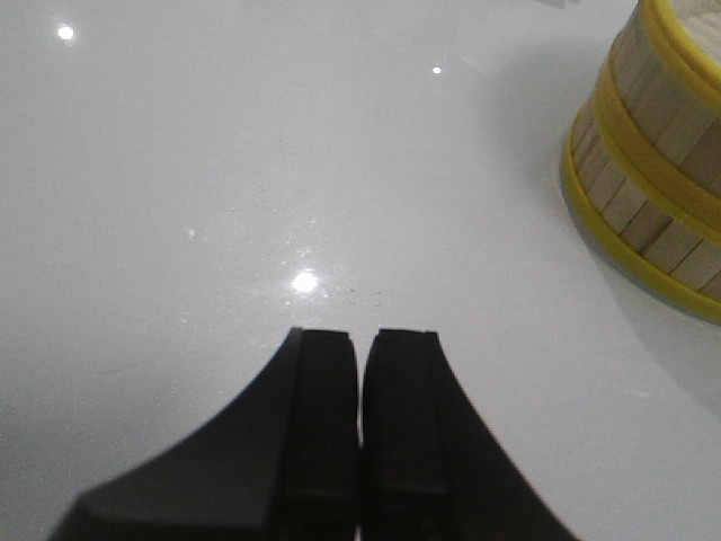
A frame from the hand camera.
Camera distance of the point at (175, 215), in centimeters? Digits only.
33.8

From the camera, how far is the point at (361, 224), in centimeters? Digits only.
34.9

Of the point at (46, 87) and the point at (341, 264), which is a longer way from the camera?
point at (46, 87)

